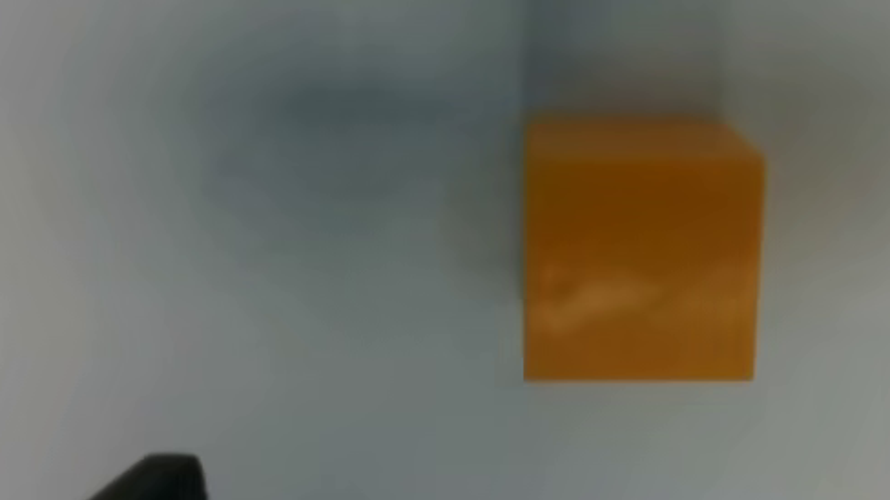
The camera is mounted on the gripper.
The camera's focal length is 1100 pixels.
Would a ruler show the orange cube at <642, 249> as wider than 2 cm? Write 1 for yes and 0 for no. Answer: 1
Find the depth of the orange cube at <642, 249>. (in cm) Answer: 18.3 cm
